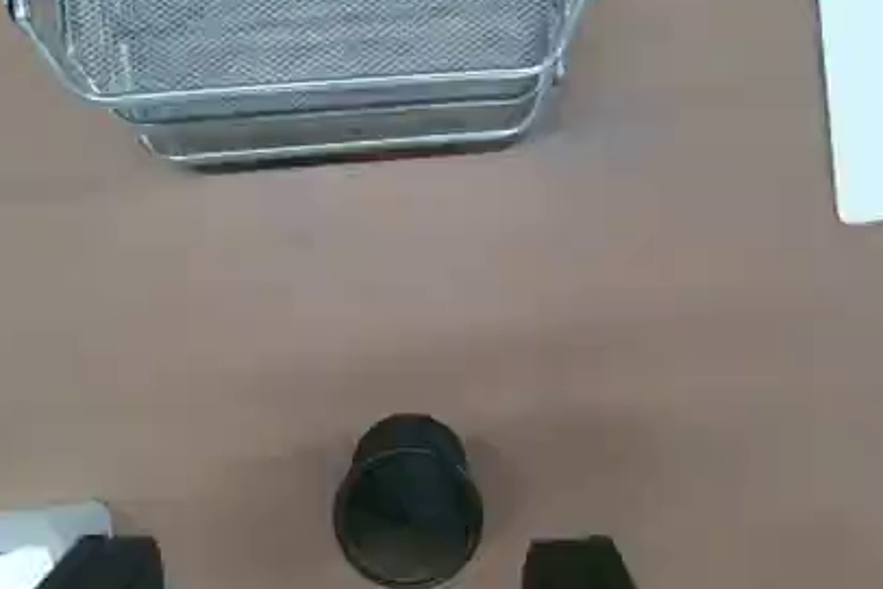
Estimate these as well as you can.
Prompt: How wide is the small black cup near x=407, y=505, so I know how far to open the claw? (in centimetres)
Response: 8.6

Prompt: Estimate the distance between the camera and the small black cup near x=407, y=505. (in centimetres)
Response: 50.0

